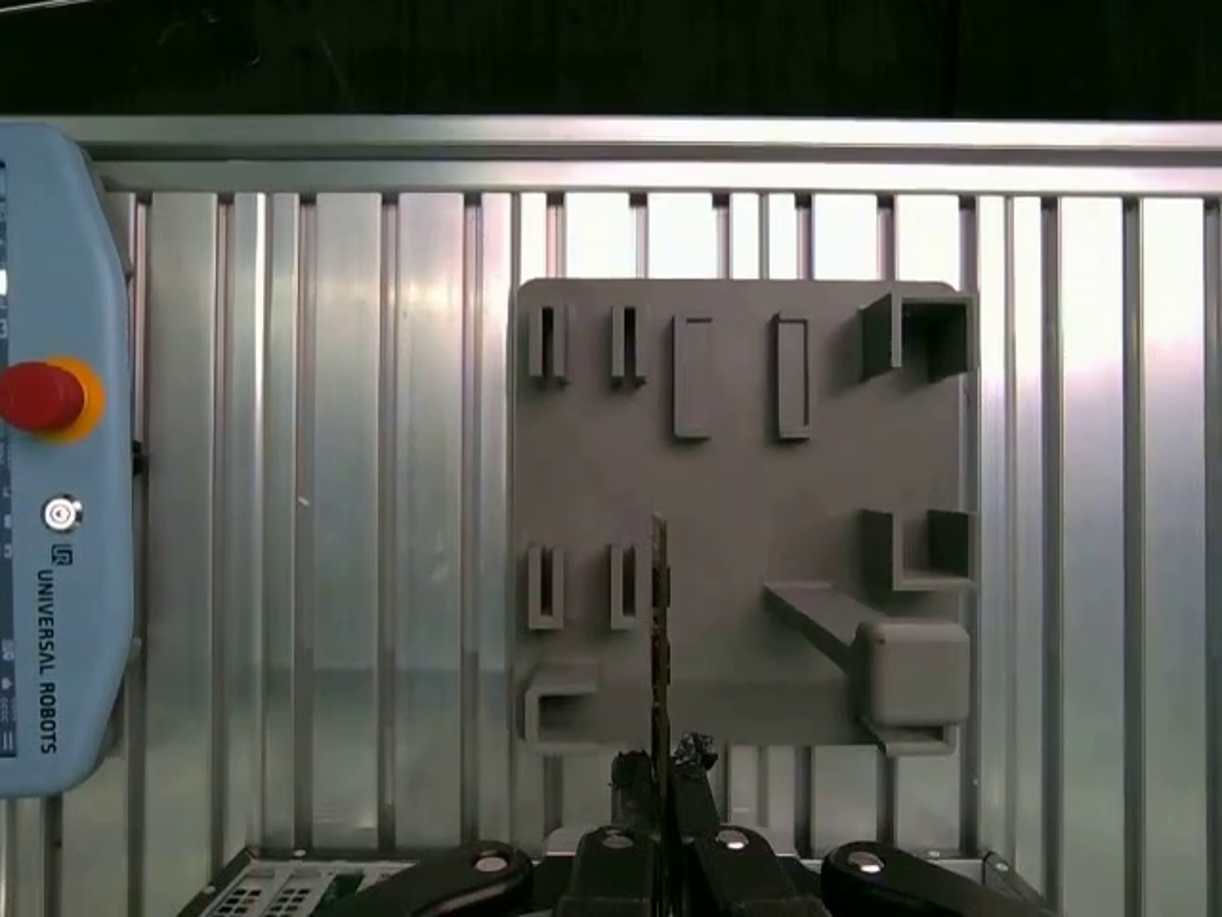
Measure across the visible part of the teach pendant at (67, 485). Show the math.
Real span ≈ 28.5 cm
Opposite edges: (67, 138), (67, 789)
Span in pixels = 789 - 138 = 651 px
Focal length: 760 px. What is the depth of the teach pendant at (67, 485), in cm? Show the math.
Depth = focal length × real span / span in pixels = 760 × 28.5 / 651 = 33.3 cm
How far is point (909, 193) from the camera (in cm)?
36.0
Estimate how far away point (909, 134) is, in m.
0.36
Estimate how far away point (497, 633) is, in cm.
35.5
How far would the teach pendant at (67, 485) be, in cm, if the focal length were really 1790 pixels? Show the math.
Depth = focal length × real span / span in pixels = 1790 × 28.5 / 651 = 78.4 cm
